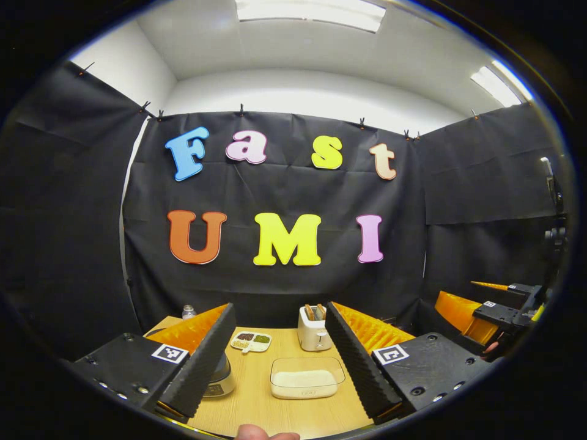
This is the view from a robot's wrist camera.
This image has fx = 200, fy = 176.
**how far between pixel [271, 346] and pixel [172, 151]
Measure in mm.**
Straight line: 1213 mm.

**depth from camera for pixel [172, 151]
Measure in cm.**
That's 88.9 cm.

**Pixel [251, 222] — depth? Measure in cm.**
Its depth is about 94.9 cm.

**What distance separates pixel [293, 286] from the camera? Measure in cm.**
The camera is 92.9 cm from pixel [293, 286].

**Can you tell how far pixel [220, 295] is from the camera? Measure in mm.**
The depth is 857 mm.

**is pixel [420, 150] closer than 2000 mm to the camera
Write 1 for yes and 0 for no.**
1

